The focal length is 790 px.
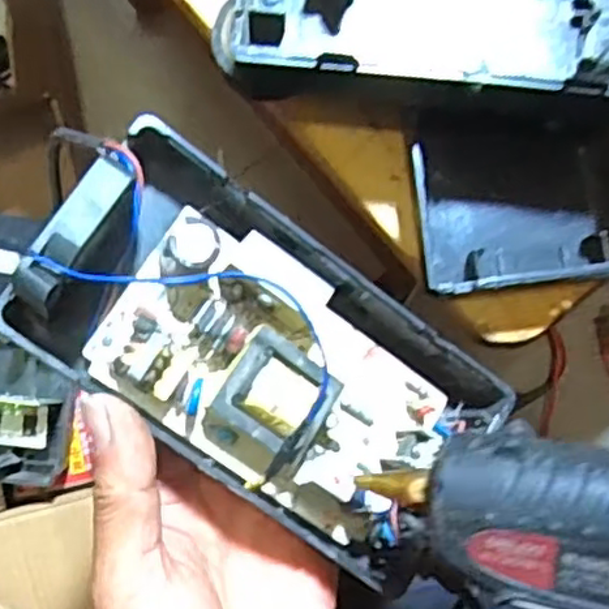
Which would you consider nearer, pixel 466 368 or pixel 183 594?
pixel 183 594

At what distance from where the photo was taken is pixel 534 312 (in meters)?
0.350

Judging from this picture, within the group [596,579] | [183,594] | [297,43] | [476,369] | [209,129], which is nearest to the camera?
[596,579]

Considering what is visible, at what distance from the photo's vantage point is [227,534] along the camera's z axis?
292 mm

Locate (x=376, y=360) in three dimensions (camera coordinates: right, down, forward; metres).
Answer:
(0.027, 0.022, 0.305)

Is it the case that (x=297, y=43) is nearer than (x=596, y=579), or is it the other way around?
(x=596, y=579)

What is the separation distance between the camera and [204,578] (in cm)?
26.4

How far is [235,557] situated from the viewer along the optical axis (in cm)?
28.7

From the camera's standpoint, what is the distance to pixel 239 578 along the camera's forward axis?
283mm

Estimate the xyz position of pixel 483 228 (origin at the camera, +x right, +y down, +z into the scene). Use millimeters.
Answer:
(77, -31, 352)

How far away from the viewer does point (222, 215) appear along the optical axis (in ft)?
0.936

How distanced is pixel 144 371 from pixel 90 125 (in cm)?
75.1

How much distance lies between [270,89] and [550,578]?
23.6cm

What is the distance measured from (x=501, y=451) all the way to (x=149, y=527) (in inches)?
4.41

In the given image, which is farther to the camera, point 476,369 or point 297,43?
point 297,43

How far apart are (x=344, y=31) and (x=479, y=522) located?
20.9 centimetres

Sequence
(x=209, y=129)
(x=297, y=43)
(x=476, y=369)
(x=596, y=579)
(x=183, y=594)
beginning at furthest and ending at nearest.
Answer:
(x=209, y=129) → (x=297, y=43) → (x=476, y=369) → (x=183, y=594) → (x=596, y=579)

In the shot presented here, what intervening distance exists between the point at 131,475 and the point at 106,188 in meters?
0.088

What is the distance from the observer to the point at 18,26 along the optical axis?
768 millimetres

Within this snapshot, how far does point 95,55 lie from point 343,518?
2.627 feet

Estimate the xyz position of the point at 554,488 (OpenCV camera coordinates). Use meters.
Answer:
(0.065, 0.048, 0.204)

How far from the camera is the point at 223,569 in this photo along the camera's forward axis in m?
0.284

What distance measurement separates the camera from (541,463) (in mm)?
209
